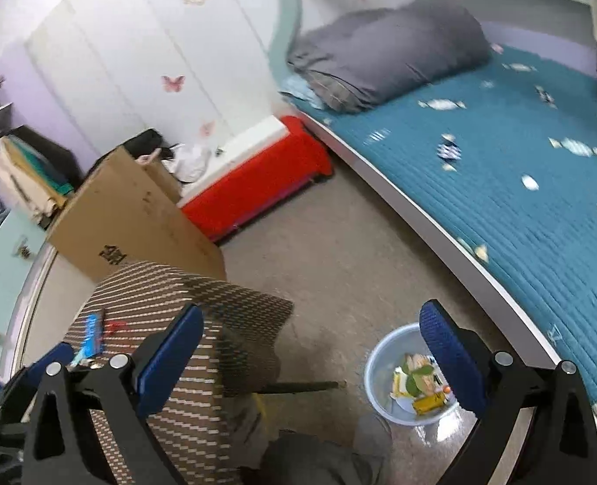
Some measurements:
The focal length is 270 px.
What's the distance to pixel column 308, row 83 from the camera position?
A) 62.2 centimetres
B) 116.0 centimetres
B
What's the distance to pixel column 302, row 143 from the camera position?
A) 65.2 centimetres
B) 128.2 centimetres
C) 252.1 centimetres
B
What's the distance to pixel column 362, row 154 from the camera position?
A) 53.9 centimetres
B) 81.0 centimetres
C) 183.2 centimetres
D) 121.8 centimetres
B
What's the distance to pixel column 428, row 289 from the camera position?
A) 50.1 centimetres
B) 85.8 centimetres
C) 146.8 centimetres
B
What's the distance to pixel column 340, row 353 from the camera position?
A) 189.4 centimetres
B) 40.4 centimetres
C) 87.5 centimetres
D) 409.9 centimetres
C
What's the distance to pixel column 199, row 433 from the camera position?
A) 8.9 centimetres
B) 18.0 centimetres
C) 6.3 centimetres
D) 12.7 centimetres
B
